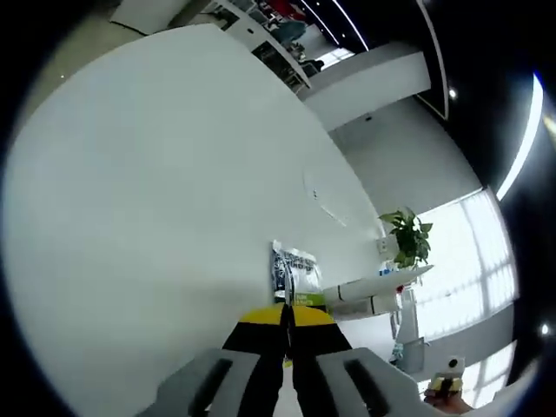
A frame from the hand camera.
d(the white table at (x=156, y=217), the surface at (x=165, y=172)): 4.6 cm
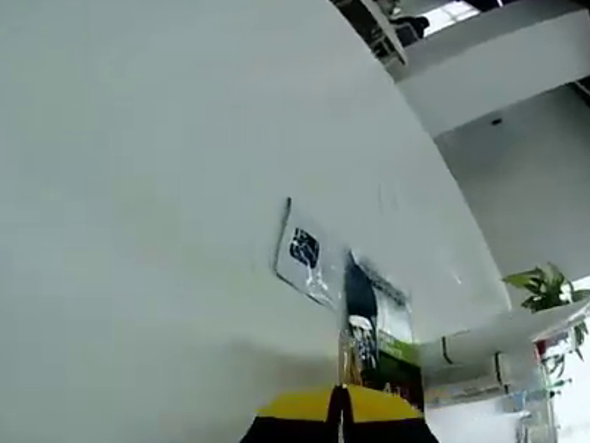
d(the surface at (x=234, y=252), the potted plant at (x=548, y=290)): 110.6 cm
